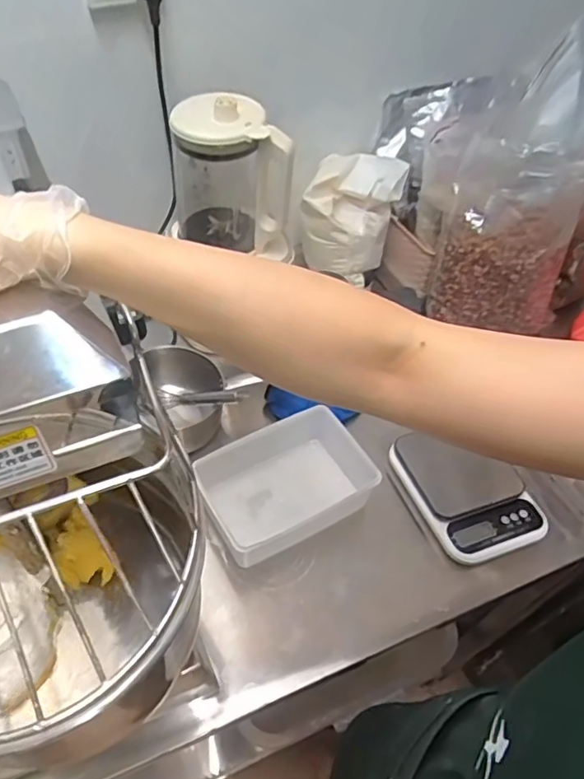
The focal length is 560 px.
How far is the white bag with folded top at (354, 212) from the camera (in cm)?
98.6
